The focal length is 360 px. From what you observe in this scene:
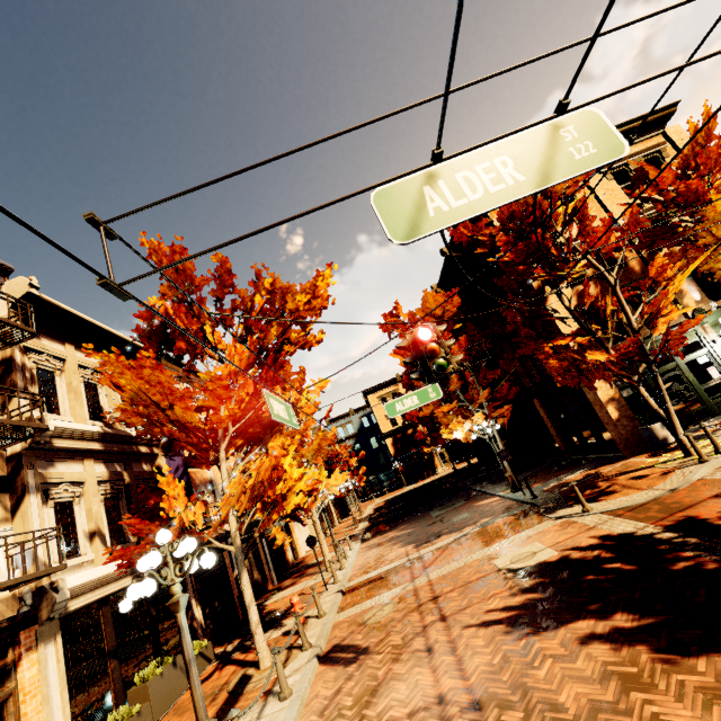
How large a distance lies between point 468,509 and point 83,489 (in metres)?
15.8

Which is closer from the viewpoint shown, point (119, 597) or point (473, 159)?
point (473, 159)

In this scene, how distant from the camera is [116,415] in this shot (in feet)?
39.5

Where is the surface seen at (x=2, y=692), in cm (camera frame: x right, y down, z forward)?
(-639, 592, 644)

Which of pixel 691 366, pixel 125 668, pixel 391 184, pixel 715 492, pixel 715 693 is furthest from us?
pixel 691 366

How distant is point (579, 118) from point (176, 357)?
10915mm

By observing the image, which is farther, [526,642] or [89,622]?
[89,622]

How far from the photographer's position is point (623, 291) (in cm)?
1309

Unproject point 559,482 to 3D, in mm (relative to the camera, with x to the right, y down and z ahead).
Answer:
(8209, 5046, 14883)

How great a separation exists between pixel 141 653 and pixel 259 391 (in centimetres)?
747

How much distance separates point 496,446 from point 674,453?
7280mm

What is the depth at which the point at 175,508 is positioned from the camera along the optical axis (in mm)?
8461

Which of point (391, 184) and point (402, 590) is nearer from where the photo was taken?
point (391, 184)

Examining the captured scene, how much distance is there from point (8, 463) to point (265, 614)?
10411 mm

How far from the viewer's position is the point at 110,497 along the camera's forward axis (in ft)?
35.0

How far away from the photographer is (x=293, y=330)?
41.2 feet

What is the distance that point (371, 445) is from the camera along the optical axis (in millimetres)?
64250

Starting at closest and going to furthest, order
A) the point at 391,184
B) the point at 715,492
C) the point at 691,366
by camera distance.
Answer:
1. the point at 391,184
2. the point at 715,492
3. the point at 691,366

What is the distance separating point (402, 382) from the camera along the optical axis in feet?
85.1

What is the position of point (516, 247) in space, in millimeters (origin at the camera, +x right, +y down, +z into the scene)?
(5437, -3945, 12562)

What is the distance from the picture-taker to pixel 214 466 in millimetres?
18000

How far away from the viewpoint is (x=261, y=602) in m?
16.3

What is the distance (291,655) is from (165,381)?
24.3ft
